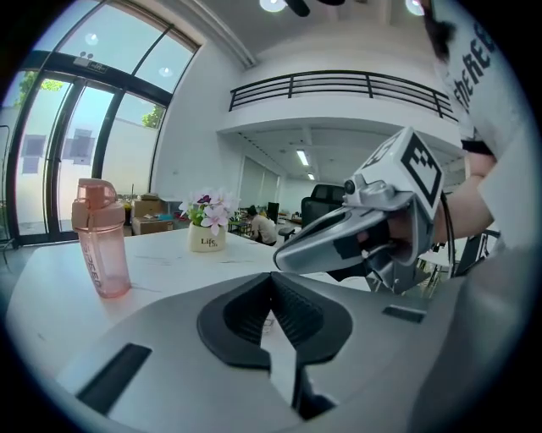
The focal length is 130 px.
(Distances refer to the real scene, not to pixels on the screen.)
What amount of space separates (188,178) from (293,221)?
394.8 centimetres

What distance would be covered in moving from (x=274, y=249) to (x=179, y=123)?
2.70 m

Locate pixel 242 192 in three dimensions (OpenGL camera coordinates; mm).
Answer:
(-826, 622, -3779)

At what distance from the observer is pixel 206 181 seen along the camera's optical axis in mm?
2565

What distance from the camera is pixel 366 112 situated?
53.38 inches

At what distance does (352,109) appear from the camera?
1.43 metres

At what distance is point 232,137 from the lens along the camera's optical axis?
2886 mm

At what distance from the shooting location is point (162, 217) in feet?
4.62

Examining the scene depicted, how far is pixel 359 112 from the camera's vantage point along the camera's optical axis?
4.585ft

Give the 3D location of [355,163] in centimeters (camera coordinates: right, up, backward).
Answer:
(267.5, 155.2, -343.1)

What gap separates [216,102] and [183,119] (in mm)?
945

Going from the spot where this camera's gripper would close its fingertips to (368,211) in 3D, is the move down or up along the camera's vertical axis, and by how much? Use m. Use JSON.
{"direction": "up", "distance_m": 0.054}

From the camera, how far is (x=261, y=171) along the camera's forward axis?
441.1cm

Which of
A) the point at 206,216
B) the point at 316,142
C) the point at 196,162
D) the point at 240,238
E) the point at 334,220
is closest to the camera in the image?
the point at 334,220

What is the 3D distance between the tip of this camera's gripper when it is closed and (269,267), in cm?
25.7

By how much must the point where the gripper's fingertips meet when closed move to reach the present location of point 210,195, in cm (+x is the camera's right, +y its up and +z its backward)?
(-17.7, 10.2, -23.2)

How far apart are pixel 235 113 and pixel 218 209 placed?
296.0cm

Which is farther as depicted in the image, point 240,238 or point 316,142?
point 316,142

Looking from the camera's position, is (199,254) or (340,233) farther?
(199,254)

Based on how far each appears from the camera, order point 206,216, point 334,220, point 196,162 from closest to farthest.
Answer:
point 334,220 < point 206,216 < point 196,162

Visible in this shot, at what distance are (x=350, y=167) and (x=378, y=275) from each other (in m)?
4.84

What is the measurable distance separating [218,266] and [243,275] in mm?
72

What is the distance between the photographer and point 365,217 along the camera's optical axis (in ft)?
0.30

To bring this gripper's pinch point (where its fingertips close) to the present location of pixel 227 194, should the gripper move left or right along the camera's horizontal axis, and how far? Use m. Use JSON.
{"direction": "left", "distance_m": 0.134}

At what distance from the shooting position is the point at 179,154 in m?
1.90

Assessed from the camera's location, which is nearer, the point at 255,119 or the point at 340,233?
the point at 340,233

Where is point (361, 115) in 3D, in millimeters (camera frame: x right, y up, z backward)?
(1373, 1473, -1395)
